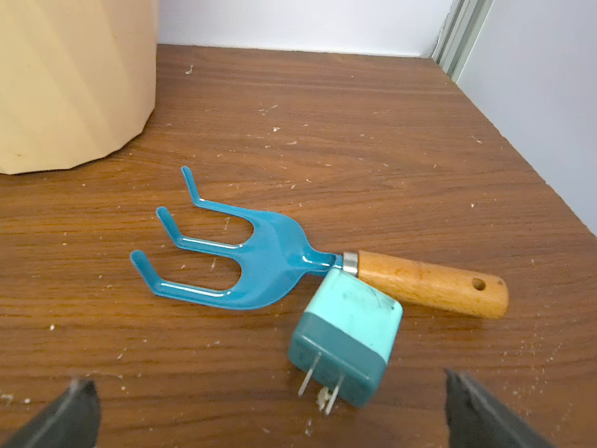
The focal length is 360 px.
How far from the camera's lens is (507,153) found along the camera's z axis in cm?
34.7

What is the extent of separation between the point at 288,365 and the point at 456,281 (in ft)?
0.321

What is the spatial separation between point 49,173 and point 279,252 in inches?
6.79

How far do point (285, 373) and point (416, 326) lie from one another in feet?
0.257

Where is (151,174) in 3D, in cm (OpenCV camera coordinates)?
(-10.9, -3.4, 25.1)

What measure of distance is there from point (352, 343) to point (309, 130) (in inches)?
7.95

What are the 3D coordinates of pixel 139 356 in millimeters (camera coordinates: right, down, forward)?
(-78, 59, 170)

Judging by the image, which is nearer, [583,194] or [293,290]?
[293,290]

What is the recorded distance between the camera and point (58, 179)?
9.08 inches

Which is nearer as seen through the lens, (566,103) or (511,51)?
(566,103)

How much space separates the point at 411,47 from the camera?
50.5 centimetres

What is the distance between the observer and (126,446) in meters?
0.147

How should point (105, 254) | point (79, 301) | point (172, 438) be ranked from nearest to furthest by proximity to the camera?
point (172, 438), point (79, 301), point (105, 254)

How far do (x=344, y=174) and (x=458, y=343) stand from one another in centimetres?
13.4

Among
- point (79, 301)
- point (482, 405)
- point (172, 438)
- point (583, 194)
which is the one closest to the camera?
point (482, 405)

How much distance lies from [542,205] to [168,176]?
28.8 centimetres

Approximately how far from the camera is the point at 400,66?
44.5 centimetres

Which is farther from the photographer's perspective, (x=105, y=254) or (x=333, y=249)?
(x=333, y=249)

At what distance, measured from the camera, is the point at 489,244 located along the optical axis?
266 mm

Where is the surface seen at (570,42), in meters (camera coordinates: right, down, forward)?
(0.271, -0.173, 0.388)

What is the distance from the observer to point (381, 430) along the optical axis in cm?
17.2

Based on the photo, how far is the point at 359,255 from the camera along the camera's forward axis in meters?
0.207

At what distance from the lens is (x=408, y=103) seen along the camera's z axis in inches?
15.11
